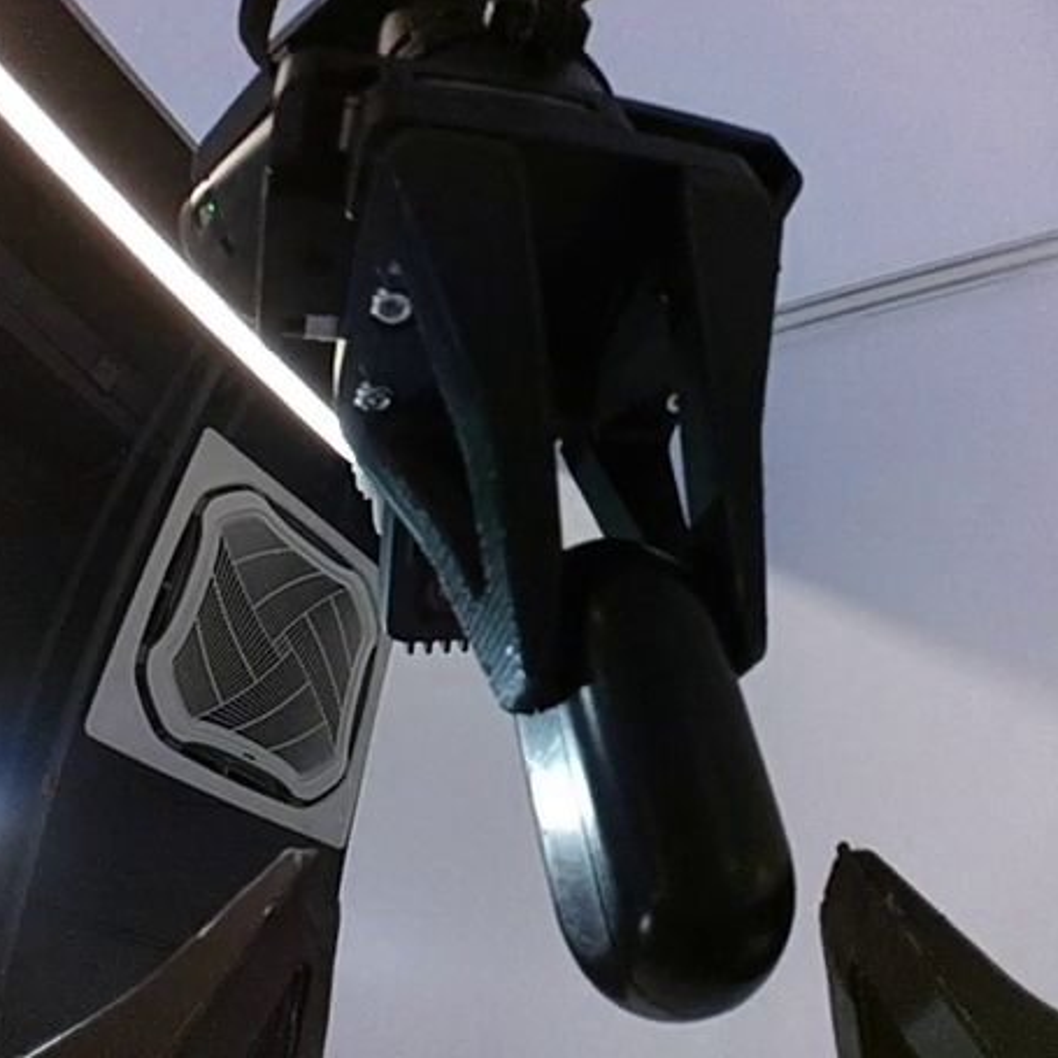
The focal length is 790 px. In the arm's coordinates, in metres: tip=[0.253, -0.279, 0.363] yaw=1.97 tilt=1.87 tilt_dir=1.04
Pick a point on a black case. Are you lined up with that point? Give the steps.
Black case: pixel (663, 826)
Going straight down, the gripper lands at: (586, 899)
Error right in the image: about -0.011 m (as if seen from straight overhead; perspective puts the point's pixel right of the landing spot)
Error up in the image: about -0.010 m (as if seen from straight overhead; perspective puts the point's pixel above the landing spot)
Image right, in the arm's axes = (cos(yaw), sin(yaw)) = (cos(1.97), sin(1.97)) = (-0.389, 0.921)
Image up, in the arm's axes = (-sin(yaw), cos(yaw)) = (-0.921, -0.389)
Move = error right * image right + error up * image up = -0.011 * (-0.389, 0.921) + (-0.010) * (-0.921, -0.389) = (0.013, -0.006) m
Target = tip + move = (0.253, -0.279) + (0.013, -0.006) = (0.266, -0.285) m
Length of the move = sqrt(0.013^2 + (-0.006)^2) = 0.014 m
Lined up (within 0.02 m)? 0.014 < 0.02, so yes
